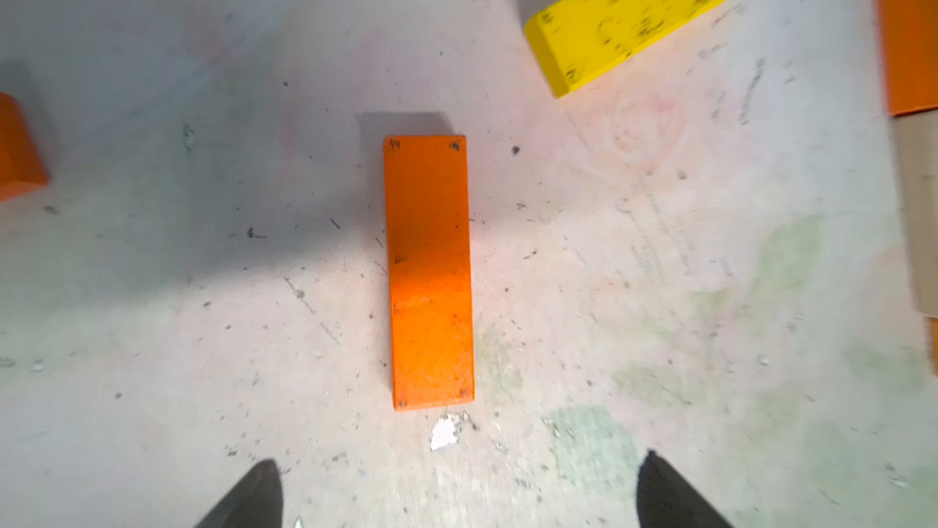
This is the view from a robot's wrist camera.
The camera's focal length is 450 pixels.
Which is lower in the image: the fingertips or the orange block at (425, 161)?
The fingertips.
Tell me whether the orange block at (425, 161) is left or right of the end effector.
left
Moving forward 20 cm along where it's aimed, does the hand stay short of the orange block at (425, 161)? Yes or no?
No.
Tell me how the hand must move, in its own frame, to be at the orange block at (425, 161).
Left 1.1 cm, up 3.3 cm, forward 7.9 cm.
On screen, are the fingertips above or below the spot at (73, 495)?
Above.
